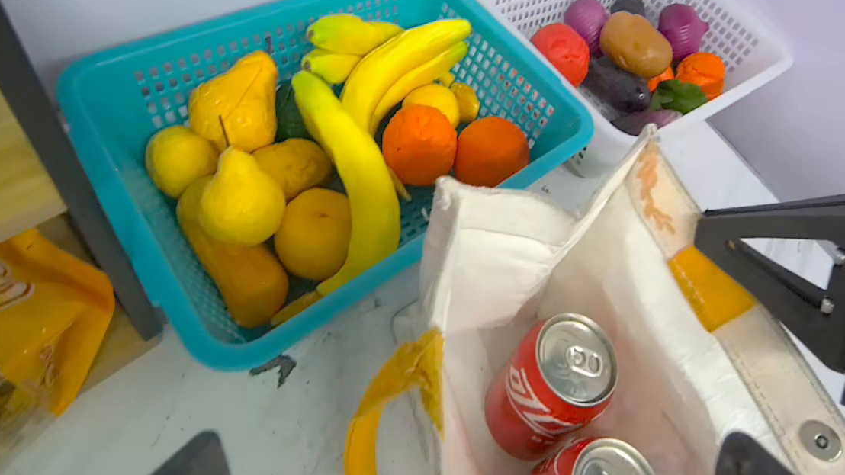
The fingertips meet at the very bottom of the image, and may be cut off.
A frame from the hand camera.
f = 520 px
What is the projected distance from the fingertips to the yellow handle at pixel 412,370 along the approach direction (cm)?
Something like 10.4 centimetres.

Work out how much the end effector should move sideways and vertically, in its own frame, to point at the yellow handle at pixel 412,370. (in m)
Move 0.027 metres to the left and 0.086 metres down.

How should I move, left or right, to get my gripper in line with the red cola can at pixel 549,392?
The red cola can at pixel 549,392? right.

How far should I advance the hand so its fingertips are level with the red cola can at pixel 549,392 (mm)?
That'd be 156 millimetres.

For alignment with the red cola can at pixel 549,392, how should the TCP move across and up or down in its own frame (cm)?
The alignment correction needed for the red cola can at pixel 549,392 in the end effector's frame is 4.5 centimetres to the right and 15.9 centimetres down.

